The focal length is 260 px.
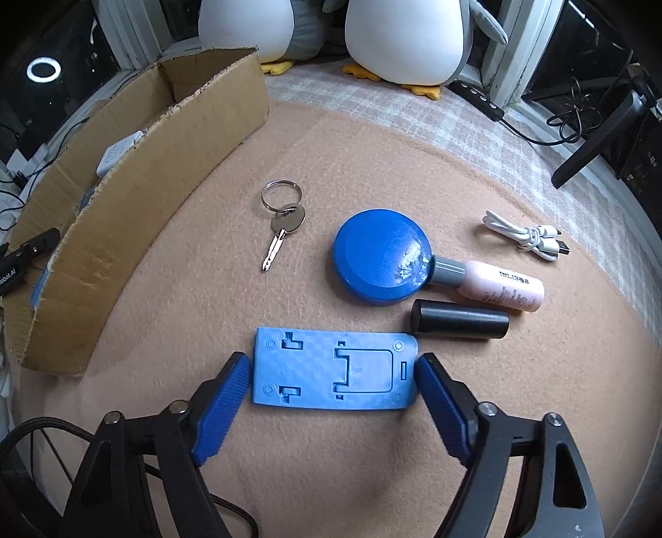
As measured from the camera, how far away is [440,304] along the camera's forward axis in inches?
4.42

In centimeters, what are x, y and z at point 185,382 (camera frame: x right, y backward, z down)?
(-7.9, -11.4, 5.1)

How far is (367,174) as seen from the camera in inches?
6.00

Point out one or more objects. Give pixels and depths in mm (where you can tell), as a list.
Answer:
- pink bottle (501,285): 110 mm
- black stand (596,137)
- white cable (526,236)
- blue round case (382,257): 120 mm
- box (137,198): 104 mm
- flat blue phone stand (335,374): 111 mm

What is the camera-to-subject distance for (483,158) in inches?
6.45

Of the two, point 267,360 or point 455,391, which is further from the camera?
point 267,360

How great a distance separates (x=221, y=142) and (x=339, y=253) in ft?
0.38

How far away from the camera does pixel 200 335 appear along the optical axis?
122 mm

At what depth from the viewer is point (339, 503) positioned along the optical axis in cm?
9.5

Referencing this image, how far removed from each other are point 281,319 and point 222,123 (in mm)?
130

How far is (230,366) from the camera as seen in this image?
96 mm

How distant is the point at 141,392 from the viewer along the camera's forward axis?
111mm

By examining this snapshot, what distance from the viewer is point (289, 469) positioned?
0.334ft

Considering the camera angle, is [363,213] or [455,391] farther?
[363,213]

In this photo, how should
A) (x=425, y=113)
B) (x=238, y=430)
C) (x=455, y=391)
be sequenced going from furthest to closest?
1. (x=425, y=113)
2. (x=238, y=430)
3. (x=455, y=391)

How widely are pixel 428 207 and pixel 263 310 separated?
113 mm

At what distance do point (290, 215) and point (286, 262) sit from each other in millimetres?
29

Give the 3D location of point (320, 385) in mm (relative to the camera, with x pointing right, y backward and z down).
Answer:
(-6, -109, 44)
